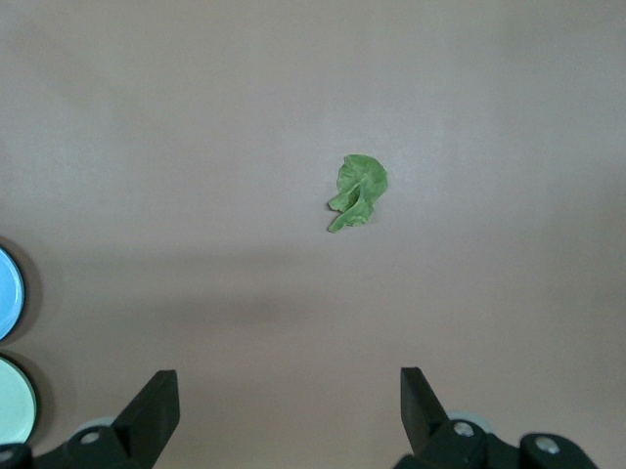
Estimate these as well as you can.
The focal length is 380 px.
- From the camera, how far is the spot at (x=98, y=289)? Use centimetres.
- 63.5 cm
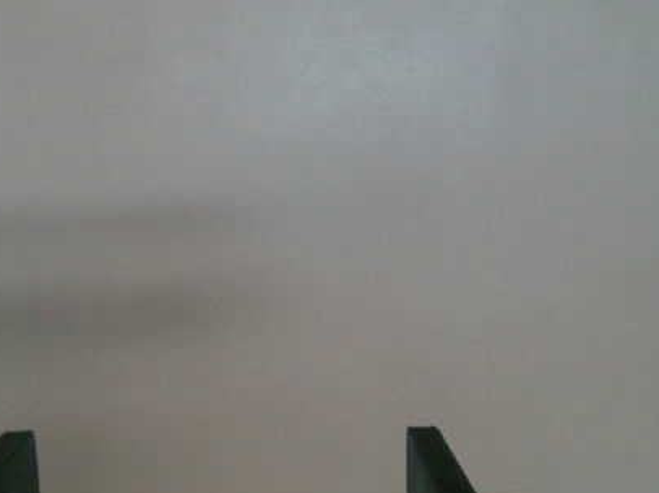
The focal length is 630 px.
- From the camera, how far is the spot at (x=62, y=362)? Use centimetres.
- 61.9 cm
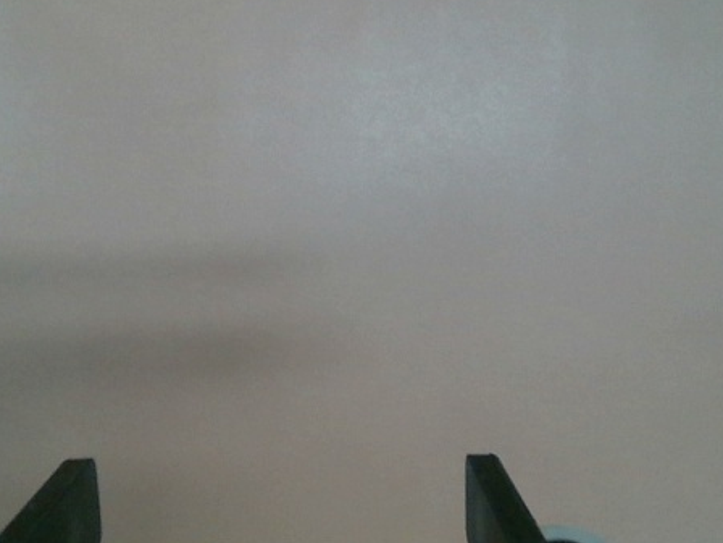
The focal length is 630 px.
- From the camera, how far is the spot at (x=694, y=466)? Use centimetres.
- 68.1 cm
